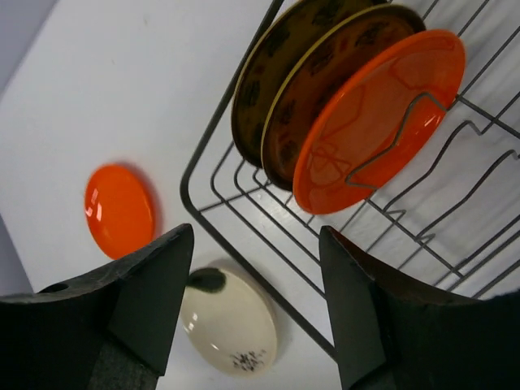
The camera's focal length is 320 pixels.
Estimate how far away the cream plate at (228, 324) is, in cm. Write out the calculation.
Real size ≈ 11.3 cm
Opposite edges: (213, 293), (260, 373)
Apparent size = √((260 − 213)² + (373 − 293)²) = 93 px
Distance = focal length × real size ÷ apparent size = 320 × 11.3 ÷ 93 = 38.9 cm
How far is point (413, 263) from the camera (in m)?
0.300
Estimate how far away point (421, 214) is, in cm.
29.0
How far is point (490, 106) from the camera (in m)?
0.253
